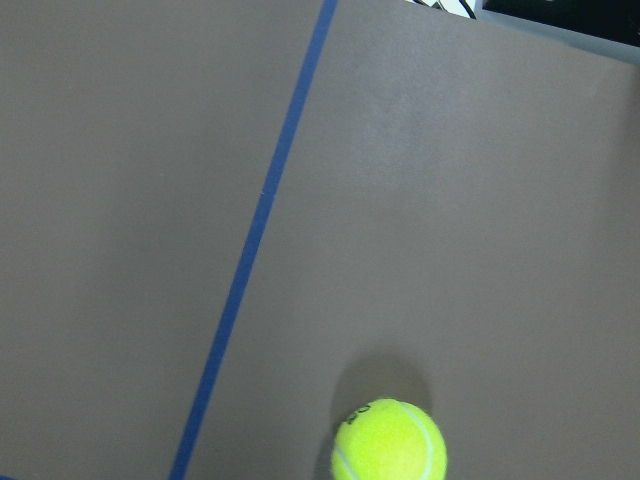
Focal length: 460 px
Question: I need the actual distance from point column 135, row 267 to point column 248, row 244, not the on-screen one.
Answer: 3.1 in

Question: Depth reading at point column 529, row 277?
Answer: 13.0 in

Question: If I'm looking through this camera, how far away is point column 135, row 267?
Answer: 12.6 in

Question: What's the distance to point column 248, row 244 from the camera position?
Answer: 12.8 in

Question: Guess how far point column 368, row 218 is from the lens.
Answer: 13.0 in

Question: At what distance from the camera does point column 387, row 260 appear?
Answer: 12.9 in

